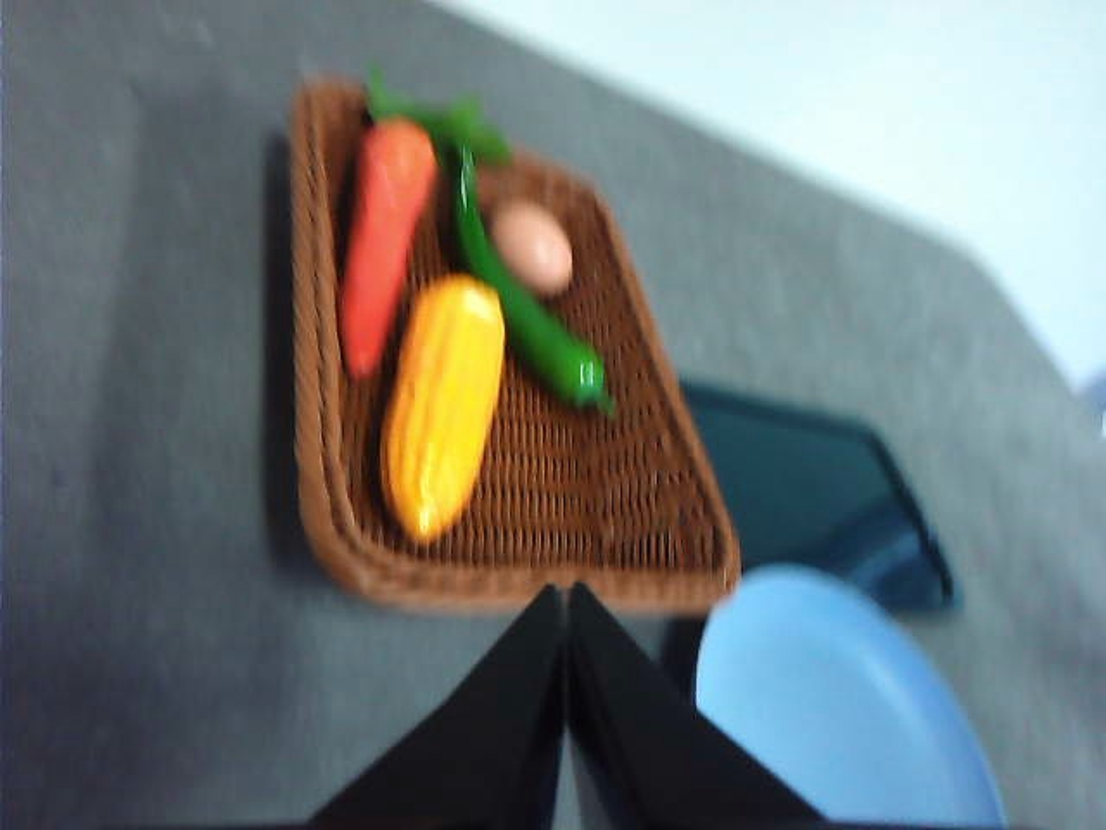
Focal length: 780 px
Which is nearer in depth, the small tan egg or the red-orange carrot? the red-orange carrot
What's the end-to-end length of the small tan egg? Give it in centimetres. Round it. 7cm
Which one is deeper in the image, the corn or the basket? the basket
